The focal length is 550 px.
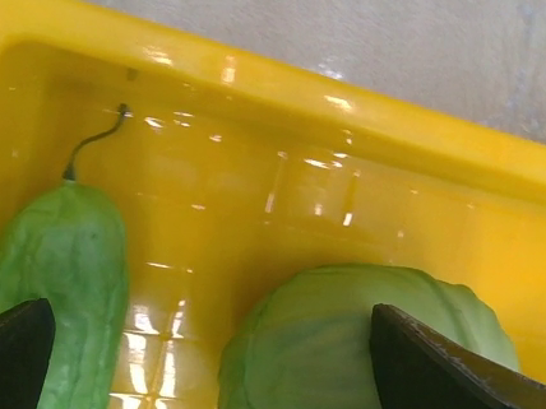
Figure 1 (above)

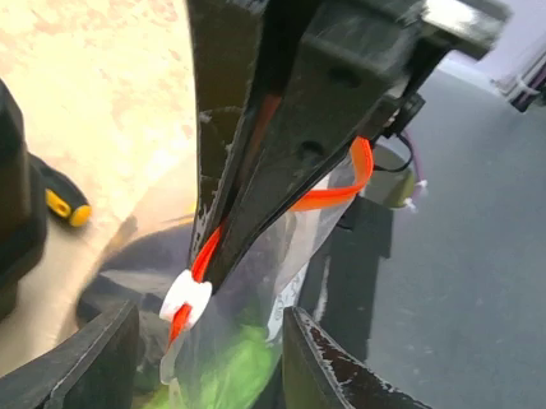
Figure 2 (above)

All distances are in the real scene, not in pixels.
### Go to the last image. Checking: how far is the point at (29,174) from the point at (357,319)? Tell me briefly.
Close to 31cm.

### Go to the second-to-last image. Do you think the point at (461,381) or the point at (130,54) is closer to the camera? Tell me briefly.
The point at (461,381), I think.

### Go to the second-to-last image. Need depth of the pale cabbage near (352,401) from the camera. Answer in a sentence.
The camera is 14cm from the pale cabbage near (352,401).

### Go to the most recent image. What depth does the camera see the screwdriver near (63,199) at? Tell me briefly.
Roughly 43cm.

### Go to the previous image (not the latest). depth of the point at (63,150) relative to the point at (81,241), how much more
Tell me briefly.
Looks like 3cm.

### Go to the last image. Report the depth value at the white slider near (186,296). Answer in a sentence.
It's roughly 18cm from the lens.

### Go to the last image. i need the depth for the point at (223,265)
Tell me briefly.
About 19cm from the camera.

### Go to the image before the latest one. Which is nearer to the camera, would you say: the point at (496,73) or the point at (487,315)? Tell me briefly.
Closer: the point at (487,315)

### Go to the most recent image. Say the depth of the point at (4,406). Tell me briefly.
7cm from the camera.

